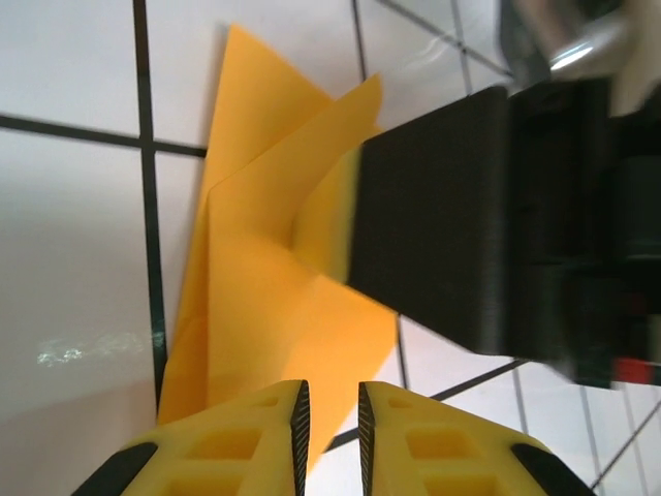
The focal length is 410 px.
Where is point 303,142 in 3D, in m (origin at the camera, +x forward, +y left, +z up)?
(0.156, 0.010, 0.041)

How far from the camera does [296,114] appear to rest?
157 millimetres

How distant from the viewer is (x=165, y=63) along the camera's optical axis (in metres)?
0.125

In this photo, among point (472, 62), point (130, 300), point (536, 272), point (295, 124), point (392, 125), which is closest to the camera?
point (536, 272)

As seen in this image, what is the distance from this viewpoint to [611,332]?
0.279 ft

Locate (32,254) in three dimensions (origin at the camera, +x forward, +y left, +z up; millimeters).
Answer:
(95, 70, -1)

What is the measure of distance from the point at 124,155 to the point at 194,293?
43mm

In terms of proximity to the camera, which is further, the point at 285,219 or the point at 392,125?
the point at 392,125

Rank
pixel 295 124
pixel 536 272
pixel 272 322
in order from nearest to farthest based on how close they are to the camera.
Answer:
pixel 536 272 → pixel 272 322 → pixel 295 124

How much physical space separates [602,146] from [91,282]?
0.398 ft

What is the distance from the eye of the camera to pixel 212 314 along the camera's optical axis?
0.121 meters

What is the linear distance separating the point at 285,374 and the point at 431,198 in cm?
7.9

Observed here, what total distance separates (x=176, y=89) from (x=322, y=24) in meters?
0.083

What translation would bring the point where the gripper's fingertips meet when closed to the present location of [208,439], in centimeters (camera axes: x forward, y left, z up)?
(-2.6, 2.2, 0.2)

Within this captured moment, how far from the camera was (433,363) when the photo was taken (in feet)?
0.616

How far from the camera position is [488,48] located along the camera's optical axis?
0.951 feet

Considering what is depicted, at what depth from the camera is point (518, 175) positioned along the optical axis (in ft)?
0.298

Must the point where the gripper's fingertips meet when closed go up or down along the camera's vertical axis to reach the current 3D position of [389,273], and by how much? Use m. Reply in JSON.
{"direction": "up", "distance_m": 0.029}

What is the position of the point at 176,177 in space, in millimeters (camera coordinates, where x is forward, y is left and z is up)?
(122, 46, 22)

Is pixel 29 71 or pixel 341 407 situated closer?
pixel 29 71

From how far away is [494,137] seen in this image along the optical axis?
3.32 inches

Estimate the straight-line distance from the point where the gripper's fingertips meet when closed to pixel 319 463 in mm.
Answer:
59

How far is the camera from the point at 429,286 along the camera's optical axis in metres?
0.085

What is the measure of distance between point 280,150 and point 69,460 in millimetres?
109

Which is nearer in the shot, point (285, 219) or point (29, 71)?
point (29, 71)

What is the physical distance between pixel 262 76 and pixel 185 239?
6.9 cm

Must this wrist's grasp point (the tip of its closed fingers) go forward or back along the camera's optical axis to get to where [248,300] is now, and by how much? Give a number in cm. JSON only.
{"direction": "forward", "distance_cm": 3.6}
